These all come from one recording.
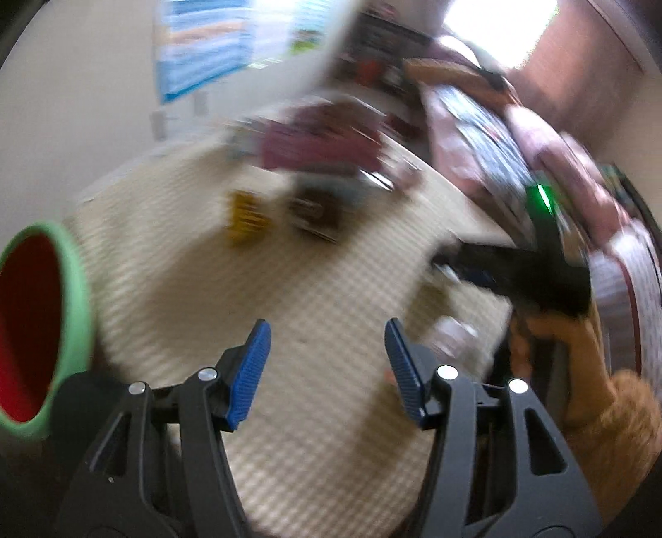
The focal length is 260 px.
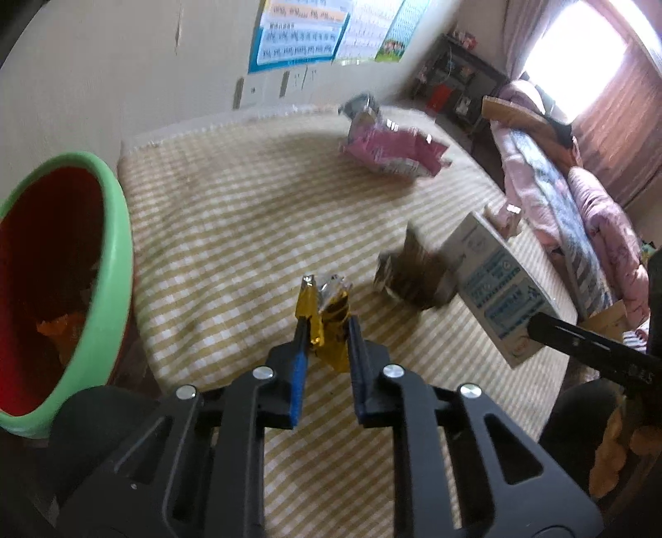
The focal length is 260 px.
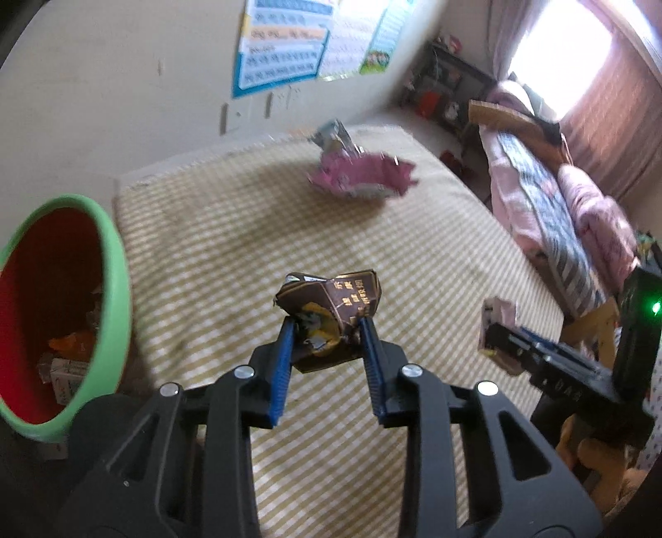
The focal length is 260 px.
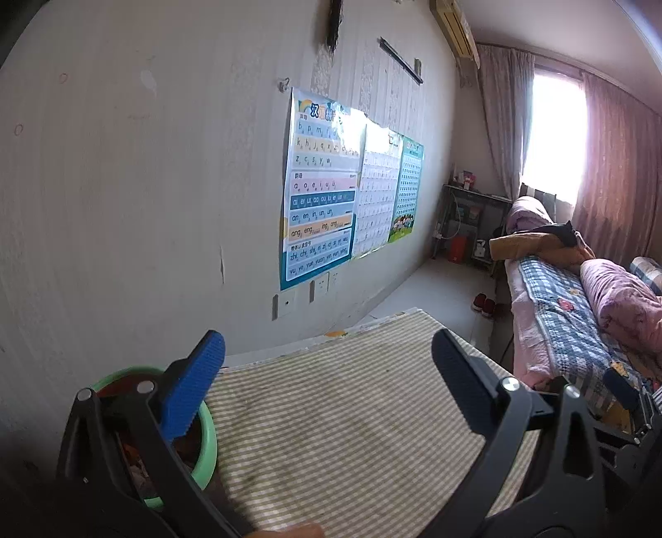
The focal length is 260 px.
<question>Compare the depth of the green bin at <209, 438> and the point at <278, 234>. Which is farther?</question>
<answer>the point at <278, 234></answer>
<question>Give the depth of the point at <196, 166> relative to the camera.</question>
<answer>~43.8 cm</answer>
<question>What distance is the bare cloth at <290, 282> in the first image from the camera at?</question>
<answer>~23.7 cm</answer>
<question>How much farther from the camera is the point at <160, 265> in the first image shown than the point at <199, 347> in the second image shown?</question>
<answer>7.5 cm</answer>
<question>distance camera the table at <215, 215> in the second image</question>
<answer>~18.2 cm</answer>
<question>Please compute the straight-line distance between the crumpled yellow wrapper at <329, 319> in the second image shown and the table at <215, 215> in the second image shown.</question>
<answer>~13.1 cm</answer>
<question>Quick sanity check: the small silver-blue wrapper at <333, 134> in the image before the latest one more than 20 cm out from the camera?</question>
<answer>yes</answer>
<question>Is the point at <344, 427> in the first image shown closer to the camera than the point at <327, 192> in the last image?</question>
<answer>yes</answer>
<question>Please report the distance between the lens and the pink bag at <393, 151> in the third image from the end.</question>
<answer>~24.9 cm</answer>
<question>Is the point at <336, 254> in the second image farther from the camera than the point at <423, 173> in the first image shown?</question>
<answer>no</answer>
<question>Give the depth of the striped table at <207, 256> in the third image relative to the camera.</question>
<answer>~21.0 cm</answer>
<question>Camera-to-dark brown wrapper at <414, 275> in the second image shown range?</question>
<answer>~16.7 cm</answer>
